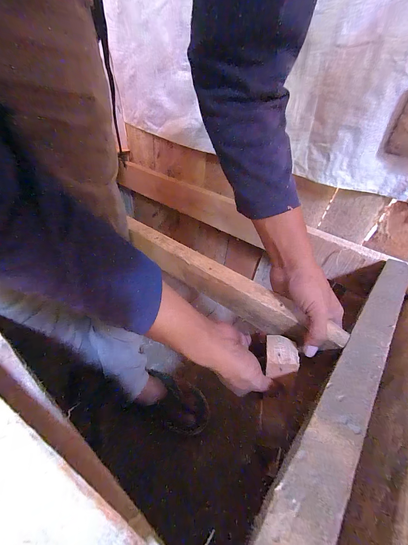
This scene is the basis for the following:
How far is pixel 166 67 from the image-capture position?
544 mm

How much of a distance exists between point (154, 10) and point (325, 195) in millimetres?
552

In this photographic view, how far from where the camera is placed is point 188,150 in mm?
649

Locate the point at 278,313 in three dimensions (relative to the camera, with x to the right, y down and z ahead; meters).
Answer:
(0.096, 0.052, 0.291)

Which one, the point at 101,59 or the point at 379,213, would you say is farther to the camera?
the point at 379,213

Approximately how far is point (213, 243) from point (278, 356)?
51.2 centimetres

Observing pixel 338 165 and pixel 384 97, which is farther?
pixel 338 165

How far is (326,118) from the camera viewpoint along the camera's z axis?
0.383 metres

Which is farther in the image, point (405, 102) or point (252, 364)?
point (405, 102)

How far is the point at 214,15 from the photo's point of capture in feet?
0.699

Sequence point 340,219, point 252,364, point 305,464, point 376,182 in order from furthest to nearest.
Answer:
point 340,219
point 376,182
point 252,364
point 305,464

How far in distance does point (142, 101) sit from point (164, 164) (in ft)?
0.557

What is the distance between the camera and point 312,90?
39.3 centimetres

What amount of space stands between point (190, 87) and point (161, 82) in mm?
110

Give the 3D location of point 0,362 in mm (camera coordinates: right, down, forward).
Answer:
(-189, 84, 210)

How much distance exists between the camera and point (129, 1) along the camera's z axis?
51.7 centimetres

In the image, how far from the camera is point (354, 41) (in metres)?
0.327

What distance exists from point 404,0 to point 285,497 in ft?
1.764

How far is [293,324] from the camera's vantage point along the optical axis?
283 millimetres

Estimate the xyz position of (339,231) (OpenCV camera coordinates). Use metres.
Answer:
(0.283, -0.086, 0.473)

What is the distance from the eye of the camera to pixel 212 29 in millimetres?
220

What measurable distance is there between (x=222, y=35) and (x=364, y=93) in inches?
9.59

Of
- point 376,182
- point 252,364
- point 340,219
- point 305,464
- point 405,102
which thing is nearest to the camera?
point 305,464
